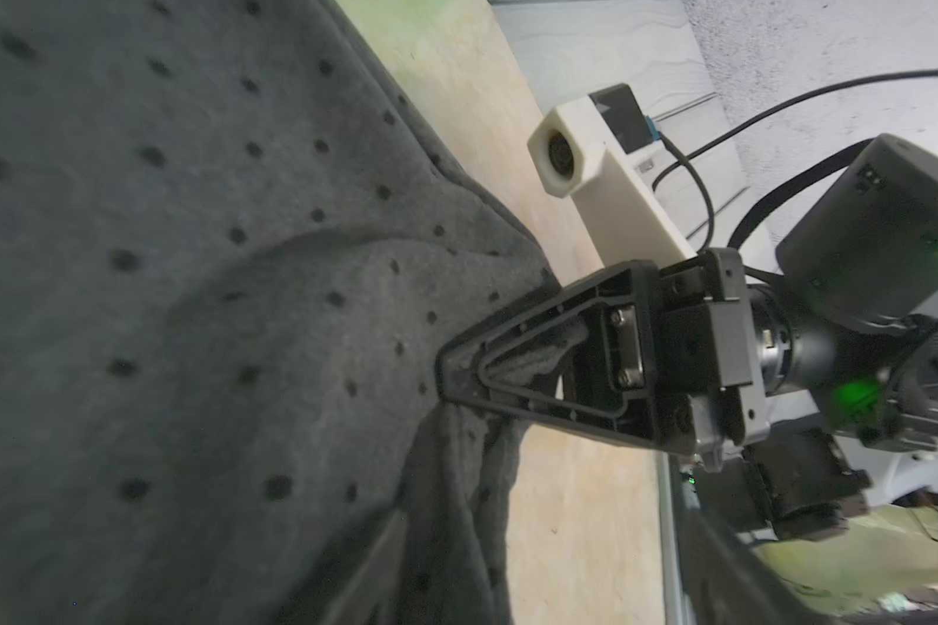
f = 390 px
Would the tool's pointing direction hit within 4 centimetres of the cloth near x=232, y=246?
no
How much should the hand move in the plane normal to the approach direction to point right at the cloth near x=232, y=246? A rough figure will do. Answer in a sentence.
Go 7 centimetres left and 5 centimetres up.
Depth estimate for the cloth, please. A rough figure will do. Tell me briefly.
Around 9 centimetres.
